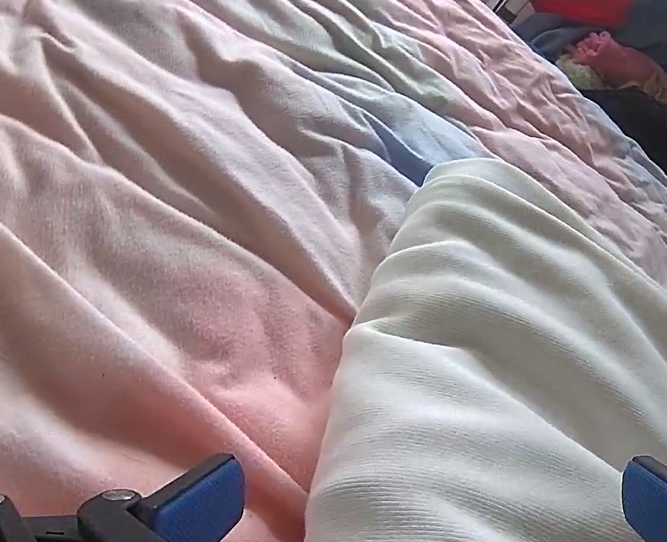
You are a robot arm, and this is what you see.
The depth of the pink bed cover near (72, 210) is 22.0 cm.
Pixel (351, 50) is at a depth of 43.5 cm.
The estimated depth of pixel (268, 96) from the camera is 32.7 cm.
The camera is separated from pixel (229, 109) by 30.1 cm.
The photo places pixel (610, 49) at a depth of 132.3 cm.
